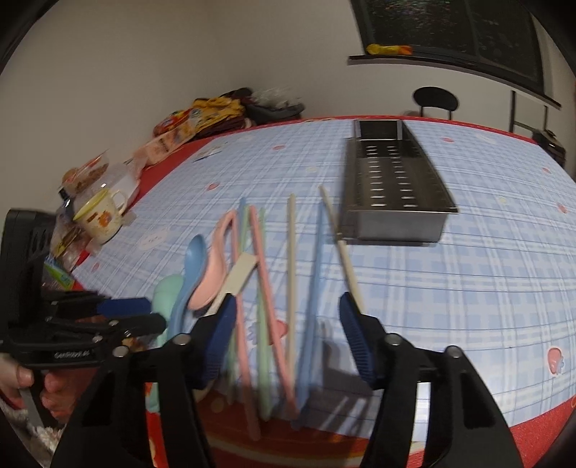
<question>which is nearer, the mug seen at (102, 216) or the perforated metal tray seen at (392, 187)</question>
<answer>The perforated metal tray.</answer>
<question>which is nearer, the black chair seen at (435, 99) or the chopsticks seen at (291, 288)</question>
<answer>The chopsticks.</answer>
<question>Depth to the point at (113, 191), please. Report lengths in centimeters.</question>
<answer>36.4 cm.</answer>
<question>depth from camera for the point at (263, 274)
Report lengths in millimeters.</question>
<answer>192 mm.</answer>
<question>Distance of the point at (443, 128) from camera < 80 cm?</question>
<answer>Yes.</answer>
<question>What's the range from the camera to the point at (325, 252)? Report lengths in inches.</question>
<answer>7.9 in.</answer>
